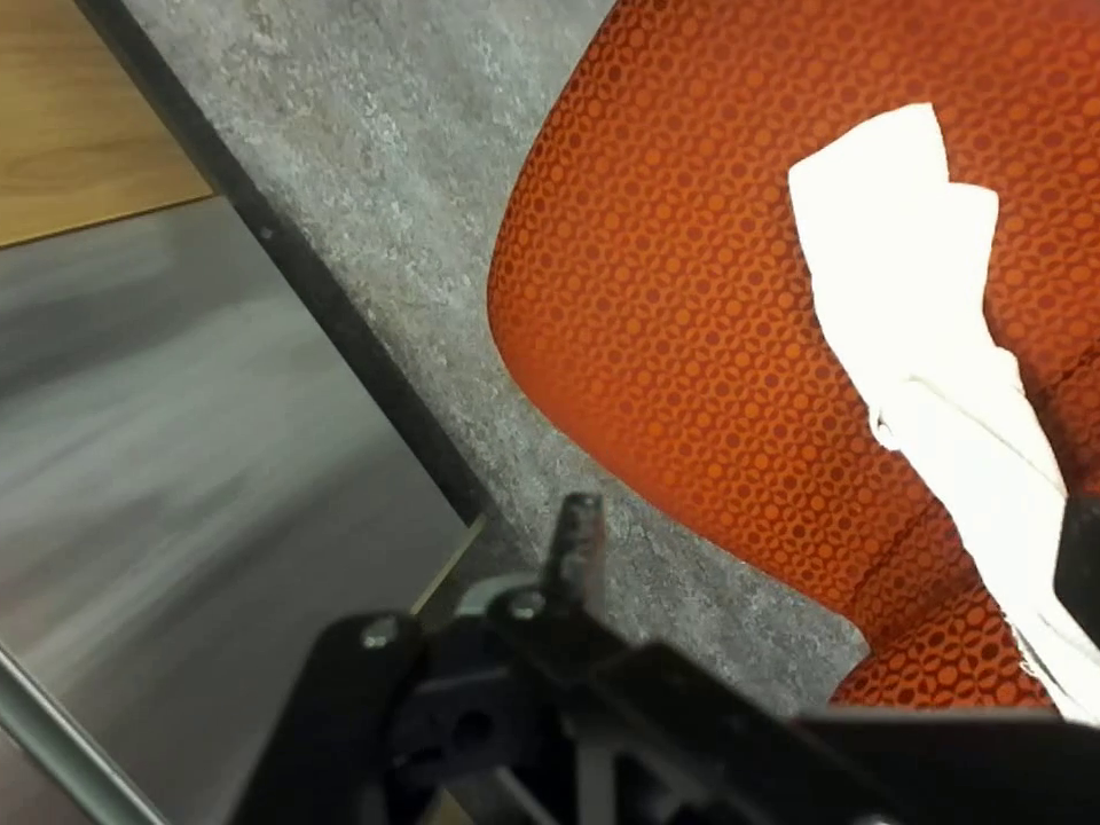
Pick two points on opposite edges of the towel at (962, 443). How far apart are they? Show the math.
Actual size ≈ 38.0 cm
Edge pixels: (866, 121), (1031, 675)
Apparent size = √((1031 − 866)² + (675 − 121)²) = 578 px
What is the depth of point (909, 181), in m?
0.60
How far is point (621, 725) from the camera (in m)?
0.09
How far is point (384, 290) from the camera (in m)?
1.32
